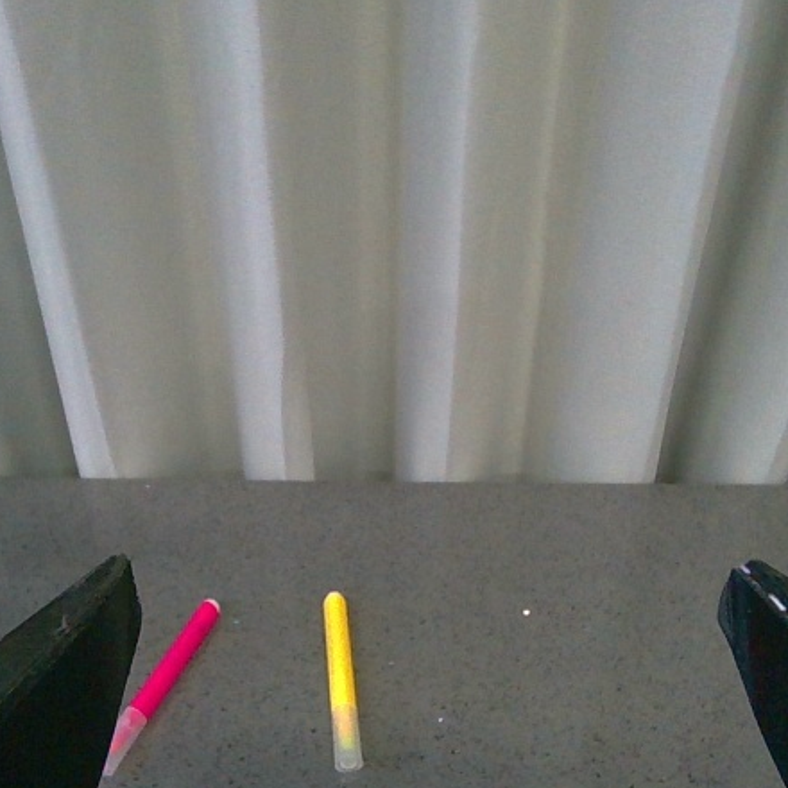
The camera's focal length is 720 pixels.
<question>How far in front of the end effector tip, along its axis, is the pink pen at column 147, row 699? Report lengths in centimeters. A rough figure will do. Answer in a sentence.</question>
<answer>Measured along the approach axis, the fingertips are short of the pink pen at column 147, row 699 by 21 cm.</answer>
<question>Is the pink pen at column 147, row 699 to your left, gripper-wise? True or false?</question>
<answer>True</answer>
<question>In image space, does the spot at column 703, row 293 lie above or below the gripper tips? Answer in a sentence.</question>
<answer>In the camera image, the spot at column 703, row 293 is above the gripper tips.</answer>
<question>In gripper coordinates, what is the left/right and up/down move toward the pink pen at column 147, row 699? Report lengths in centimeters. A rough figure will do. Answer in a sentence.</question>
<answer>The in-plane displacement from the gripper axis to the pink pen at column 147, row 699 amounts to 14 cm left and 29 cm down.</answer>
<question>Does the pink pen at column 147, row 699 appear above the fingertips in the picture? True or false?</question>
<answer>False.</answer>
